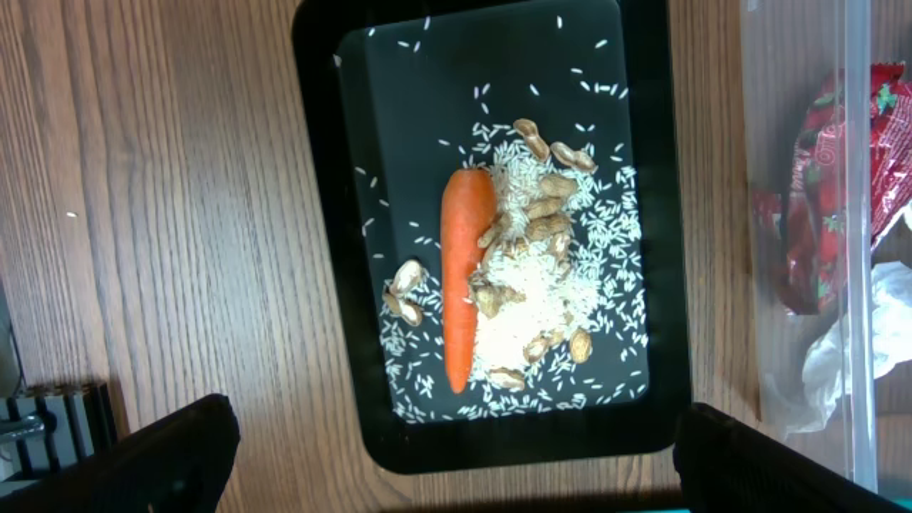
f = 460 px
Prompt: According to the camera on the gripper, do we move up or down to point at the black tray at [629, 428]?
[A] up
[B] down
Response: B

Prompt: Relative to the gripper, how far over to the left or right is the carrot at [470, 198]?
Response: Right: 8 millimetres

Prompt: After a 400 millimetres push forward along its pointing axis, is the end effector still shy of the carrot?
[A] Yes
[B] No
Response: B

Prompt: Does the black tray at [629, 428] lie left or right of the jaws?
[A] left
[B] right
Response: B

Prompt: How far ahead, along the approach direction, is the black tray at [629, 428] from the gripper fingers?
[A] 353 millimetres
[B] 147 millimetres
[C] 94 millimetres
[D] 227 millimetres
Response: B

